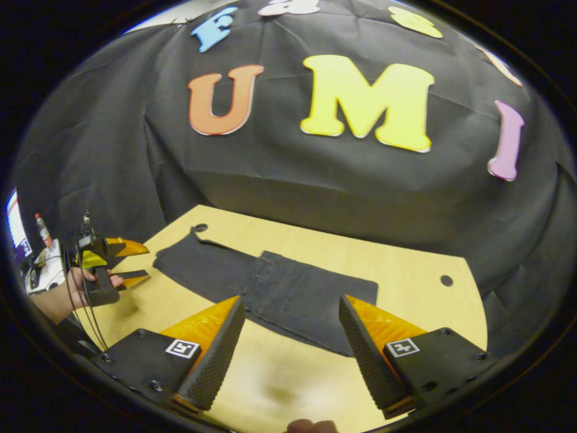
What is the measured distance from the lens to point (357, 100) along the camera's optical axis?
0.384 meters

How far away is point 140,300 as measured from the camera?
0.337 metres

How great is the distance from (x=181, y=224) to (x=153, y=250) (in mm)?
174

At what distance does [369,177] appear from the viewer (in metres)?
0.480

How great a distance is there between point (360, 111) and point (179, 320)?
70.9 cm

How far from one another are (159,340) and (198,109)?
72.0 centimetres

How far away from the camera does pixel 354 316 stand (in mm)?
103

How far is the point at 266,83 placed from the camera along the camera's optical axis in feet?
1.398

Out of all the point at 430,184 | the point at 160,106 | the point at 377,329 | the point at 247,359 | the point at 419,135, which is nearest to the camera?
the point at 377,329

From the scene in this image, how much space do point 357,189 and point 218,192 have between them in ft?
1.627

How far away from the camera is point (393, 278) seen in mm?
454

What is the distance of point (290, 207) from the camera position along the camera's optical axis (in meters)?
0.632

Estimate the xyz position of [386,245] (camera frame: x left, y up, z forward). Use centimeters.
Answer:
(-33.3, -11.1, 59.1)

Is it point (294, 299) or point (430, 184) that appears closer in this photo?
point (294, 299)

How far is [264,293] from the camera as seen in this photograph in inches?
14.95

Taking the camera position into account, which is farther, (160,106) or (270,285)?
(160,106)

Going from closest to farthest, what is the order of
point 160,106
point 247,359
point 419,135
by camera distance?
point 247,359 → point 419,135 → point 160,106

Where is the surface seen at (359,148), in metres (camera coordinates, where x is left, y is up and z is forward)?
(-0.185, 0.203, 0.450)

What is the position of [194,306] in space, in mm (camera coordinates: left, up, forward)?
(217, -232, 359)

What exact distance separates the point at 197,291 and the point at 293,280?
23.2cm

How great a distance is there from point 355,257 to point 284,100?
557 millimetres

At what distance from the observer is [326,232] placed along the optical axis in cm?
65.5

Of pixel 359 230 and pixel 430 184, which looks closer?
pixel 430 184
